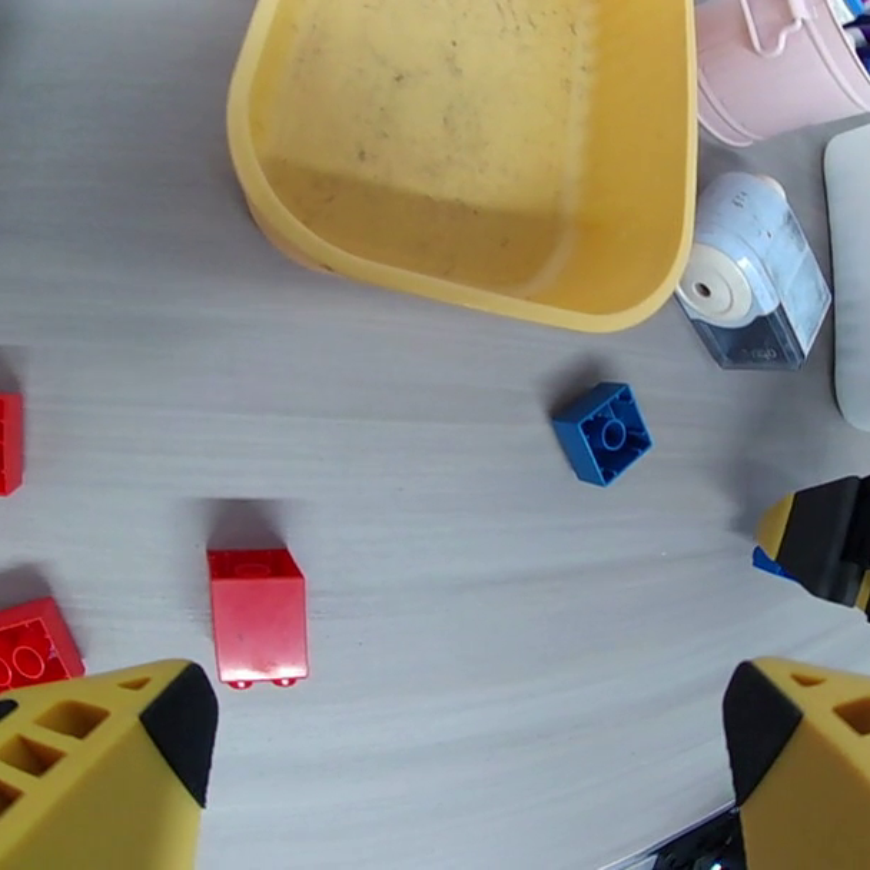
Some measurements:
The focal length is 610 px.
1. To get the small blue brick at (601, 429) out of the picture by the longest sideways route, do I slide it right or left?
Left.
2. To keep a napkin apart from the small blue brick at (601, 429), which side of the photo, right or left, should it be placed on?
Left.
